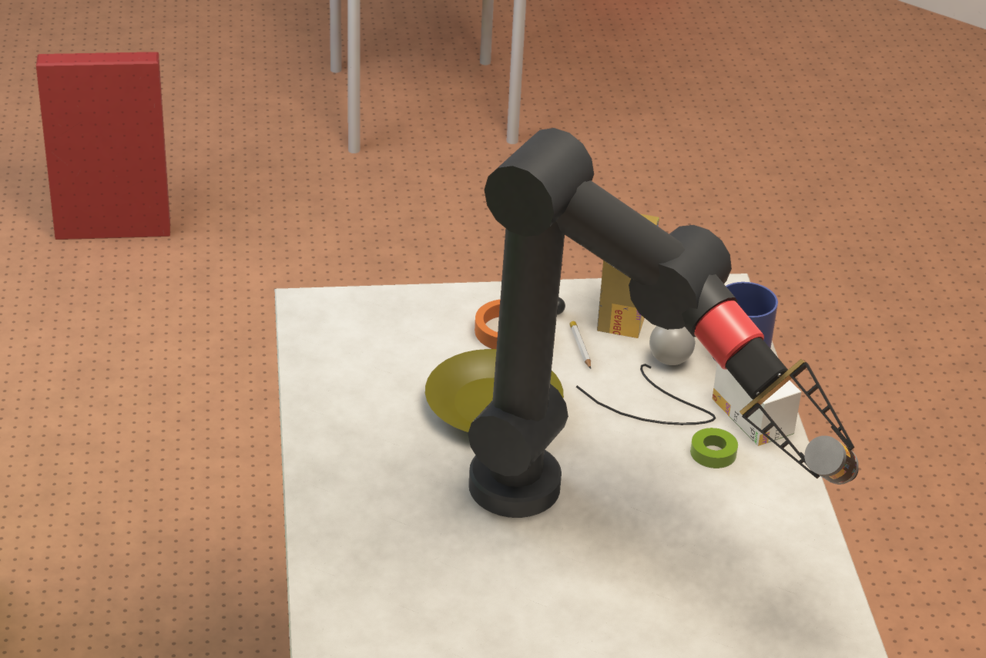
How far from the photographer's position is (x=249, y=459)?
3.795 metres

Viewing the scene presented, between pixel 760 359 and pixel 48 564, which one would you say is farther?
pixel 48 564

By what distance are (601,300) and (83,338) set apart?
151.0 cm

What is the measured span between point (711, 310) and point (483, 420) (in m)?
0.340

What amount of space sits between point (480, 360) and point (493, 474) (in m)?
0.278

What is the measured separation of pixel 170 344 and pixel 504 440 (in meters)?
1.645

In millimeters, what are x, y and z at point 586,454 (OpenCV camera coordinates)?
(129, 174, 2750)

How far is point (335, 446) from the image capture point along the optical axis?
2743 millimetres

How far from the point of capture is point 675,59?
5102 mm

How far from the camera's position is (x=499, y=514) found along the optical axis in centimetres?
263.8

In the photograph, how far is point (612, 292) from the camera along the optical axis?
292.9cm

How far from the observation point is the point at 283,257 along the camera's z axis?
4330mm

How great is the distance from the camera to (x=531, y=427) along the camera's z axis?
256.8cm

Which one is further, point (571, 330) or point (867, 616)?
point (571, 330)

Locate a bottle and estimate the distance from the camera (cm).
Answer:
(831,460), 231.9 cm

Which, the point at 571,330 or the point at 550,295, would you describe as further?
the point at 571,330

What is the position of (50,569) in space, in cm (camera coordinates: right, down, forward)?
(-78.7, 42.7, 353.8)

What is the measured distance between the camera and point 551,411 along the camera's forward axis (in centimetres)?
260.3
